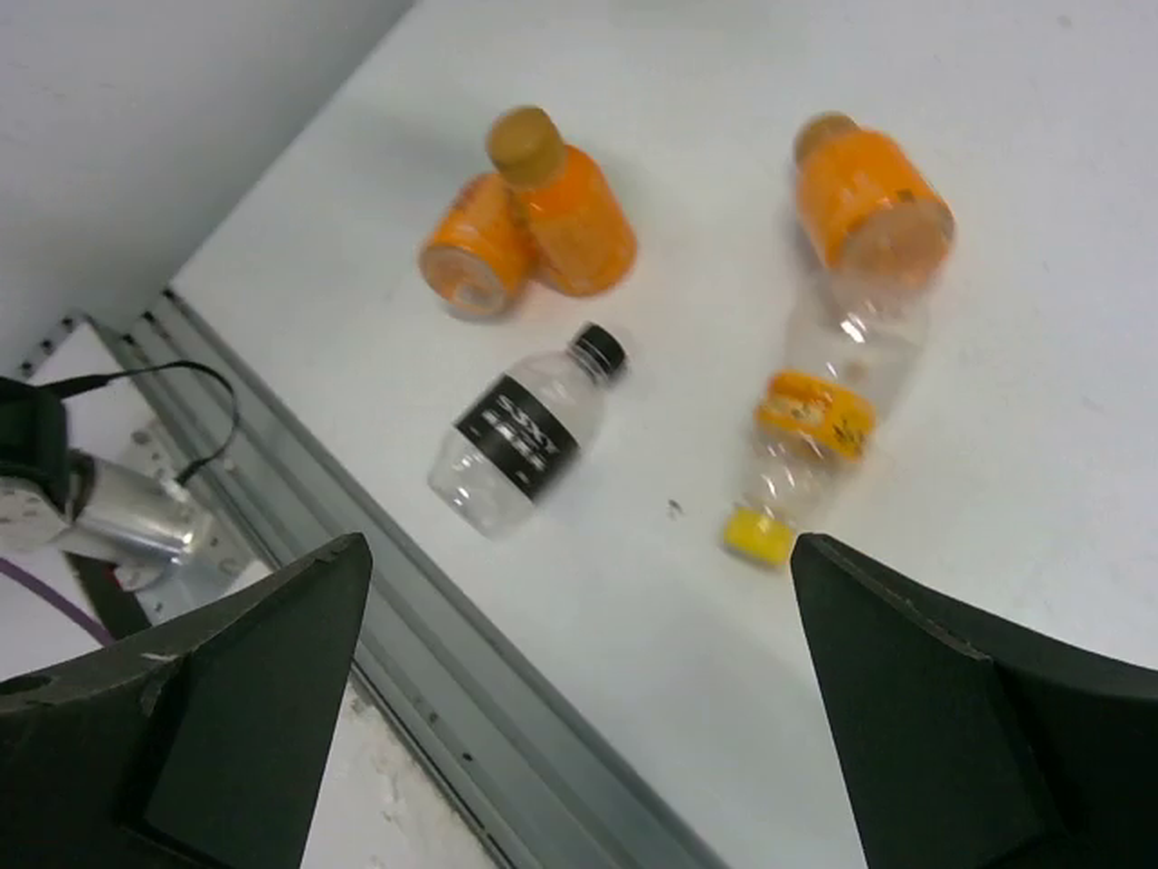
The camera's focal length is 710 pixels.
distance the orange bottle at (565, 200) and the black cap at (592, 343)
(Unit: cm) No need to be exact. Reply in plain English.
The direct distance between the orange bottle at (565, 200) and the black cap at (592, 343) works out to 8 cm.
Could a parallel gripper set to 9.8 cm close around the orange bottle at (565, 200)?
Yes.
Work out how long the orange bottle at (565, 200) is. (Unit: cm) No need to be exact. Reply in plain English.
The span of the orange bottle at (565, 200) along its longest direction is 12 cm.
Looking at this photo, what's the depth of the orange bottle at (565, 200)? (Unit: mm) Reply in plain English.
In camera coordinates, the orange bottle at (565, 200) has a depth of 405 mm.
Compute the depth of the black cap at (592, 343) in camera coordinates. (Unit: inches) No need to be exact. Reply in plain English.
The black cap at (592, 343) appears at a camera distance of 16 in.
